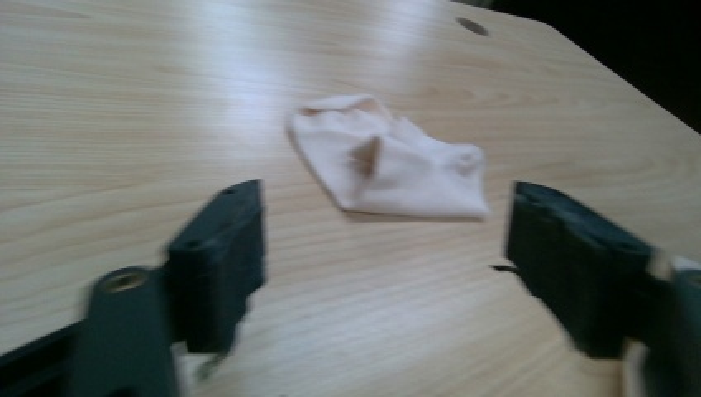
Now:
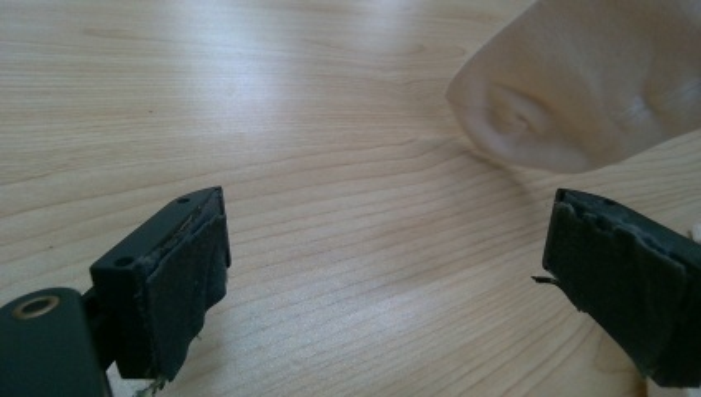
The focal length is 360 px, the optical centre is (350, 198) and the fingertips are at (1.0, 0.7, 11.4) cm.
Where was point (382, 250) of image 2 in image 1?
[399, 261]
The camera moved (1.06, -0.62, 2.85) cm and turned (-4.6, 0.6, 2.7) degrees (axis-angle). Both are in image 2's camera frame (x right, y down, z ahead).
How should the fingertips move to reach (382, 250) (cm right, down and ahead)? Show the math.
In image 1: (399, 261)
Lens distortion: small
Corrected for the turn = (399, 261) rotated by (4.6, -0.6, -2.7) degrees = (397, 229)
Shift in y = 229 - 250 = -21 px
Pixels from centre = 229 - 198 = 31 px
Depth = (focal length * move down - pixels from centre * move ahead) / shift = (360 * (-0.62) - 31 * 2.85) / (-21) = (-223.2 - 88.35) / (-21) = -311.55 / (-21) = 14.8 cm
Right of the camera = (x - centre x) * depth / focal length = (382 - 350) * 14.8 / 360 = 1.3 cm
Down from the camera = (y - centre y) * depth / focal length = (250 - 198) * 14.8 / 360 = 2.1 cm
Offset = (right, down, depth) - fingertips = (1.3, 2.1, 14.8) - (1.0, 0.7, 11.4) = (0.3, 1.4, 3.4) cm
If I closed now, would that point be between the fingertips? no
